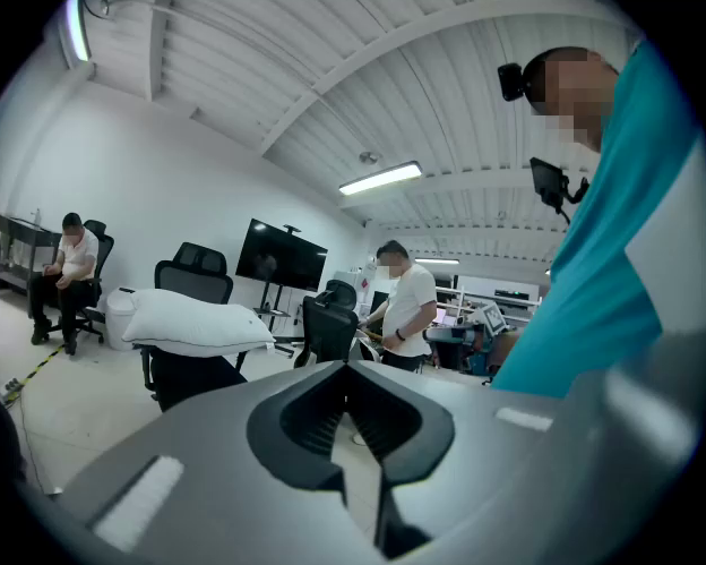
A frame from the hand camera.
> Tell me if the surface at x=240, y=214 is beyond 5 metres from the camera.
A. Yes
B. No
B
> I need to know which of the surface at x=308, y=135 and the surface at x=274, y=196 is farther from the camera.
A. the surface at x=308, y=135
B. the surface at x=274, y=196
B
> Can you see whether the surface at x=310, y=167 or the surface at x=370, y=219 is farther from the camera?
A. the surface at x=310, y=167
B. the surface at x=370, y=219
B
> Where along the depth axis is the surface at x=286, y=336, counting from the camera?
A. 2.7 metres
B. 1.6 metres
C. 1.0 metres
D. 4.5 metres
A
